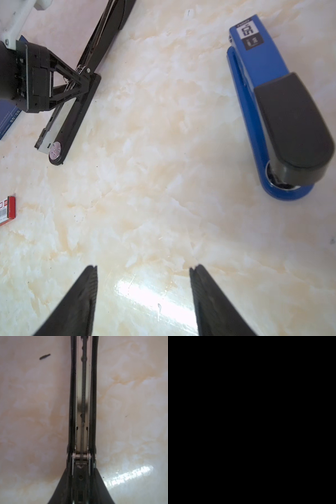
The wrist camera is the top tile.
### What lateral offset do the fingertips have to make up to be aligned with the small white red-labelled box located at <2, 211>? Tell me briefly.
Close to 255 mm to the left.

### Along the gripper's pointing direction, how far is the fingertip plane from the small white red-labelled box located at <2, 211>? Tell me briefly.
217 mm ahead.

